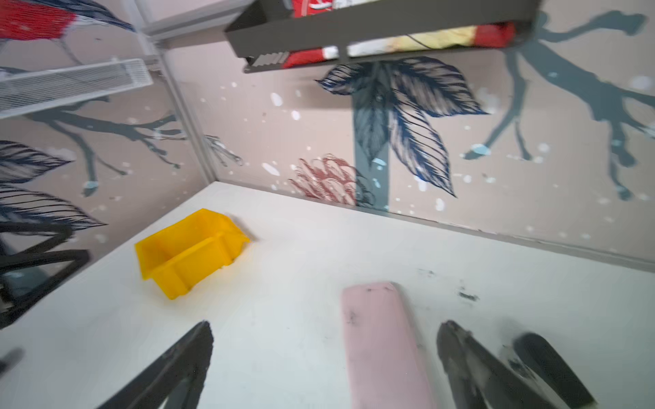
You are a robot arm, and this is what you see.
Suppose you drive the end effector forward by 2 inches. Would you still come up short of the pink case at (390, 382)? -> yes
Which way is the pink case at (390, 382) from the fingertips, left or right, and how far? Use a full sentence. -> The off-center distance of the pink case at (390, 382) from the gripper centerline is 0.075 metres right.
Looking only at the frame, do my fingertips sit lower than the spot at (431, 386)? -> No.
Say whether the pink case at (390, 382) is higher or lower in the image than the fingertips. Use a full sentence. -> In the image, the pink case at (390, 382) appears lower than the fingertips.
